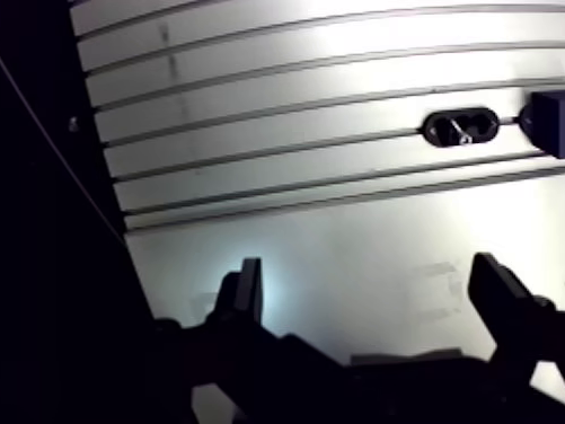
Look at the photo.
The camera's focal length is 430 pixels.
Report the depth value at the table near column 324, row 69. 496 millimeters
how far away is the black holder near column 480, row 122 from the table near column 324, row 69 207 millimeters
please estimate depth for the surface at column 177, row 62 499 millimeters
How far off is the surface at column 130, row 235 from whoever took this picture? 576 millimeters
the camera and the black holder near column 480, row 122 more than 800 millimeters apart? Nope
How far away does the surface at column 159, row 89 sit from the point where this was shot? 513 millimeters
